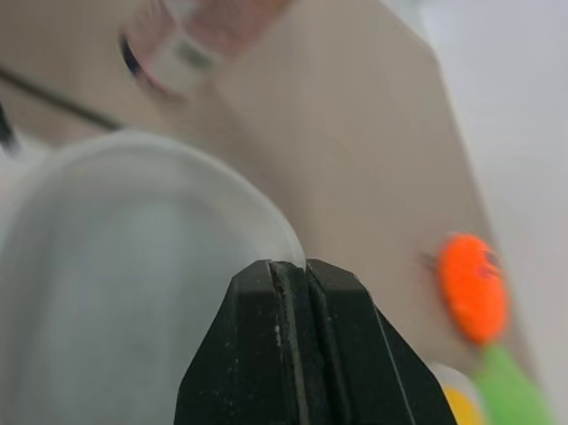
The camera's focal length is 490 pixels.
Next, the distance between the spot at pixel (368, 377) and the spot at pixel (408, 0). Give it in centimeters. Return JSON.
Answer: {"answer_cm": 89.4}
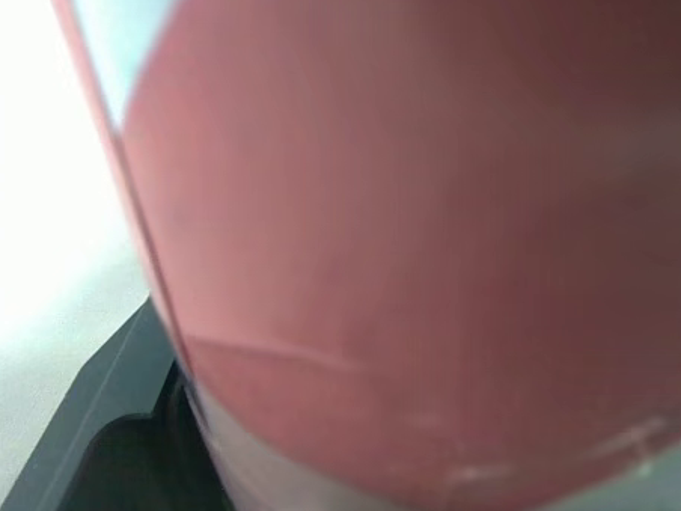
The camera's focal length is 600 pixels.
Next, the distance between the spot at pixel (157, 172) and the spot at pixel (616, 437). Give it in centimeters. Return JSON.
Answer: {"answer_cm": 5.2}
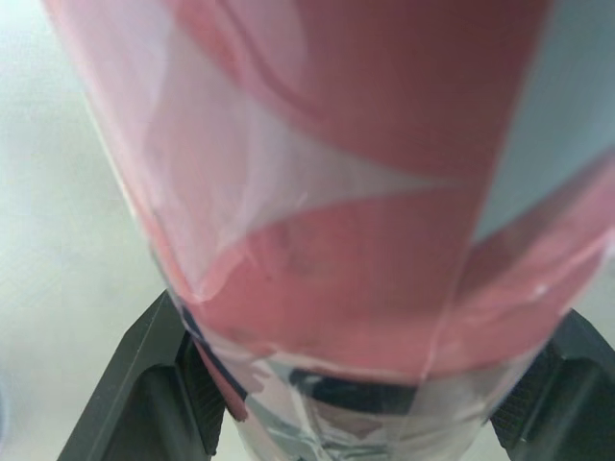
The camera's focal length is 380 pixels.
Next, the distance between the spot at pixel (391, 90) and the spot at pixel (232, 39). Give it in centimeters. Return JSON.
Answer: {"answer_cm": 2.8}
